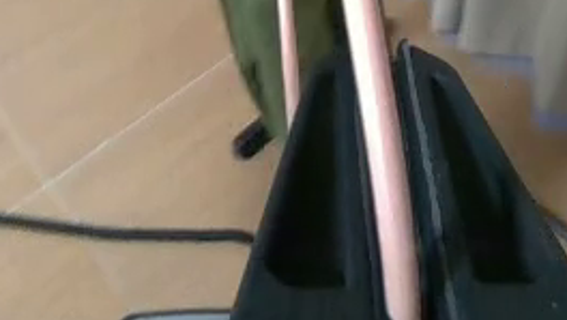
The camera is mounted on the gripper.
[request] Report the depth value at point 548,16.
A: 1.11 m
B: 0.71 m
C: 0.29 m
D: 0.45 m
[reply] A
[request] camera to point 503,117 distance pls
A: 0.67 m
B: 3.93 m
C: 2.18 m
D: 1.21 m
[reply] D
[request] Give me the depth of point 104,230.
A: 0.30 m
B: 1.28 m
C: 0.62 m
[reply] B
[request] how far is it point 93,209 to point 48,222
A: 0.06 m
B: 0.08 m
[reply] B
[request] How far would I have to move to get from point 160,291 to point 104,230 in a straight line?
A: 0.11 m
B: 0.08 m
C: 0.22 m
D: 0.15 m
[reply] D
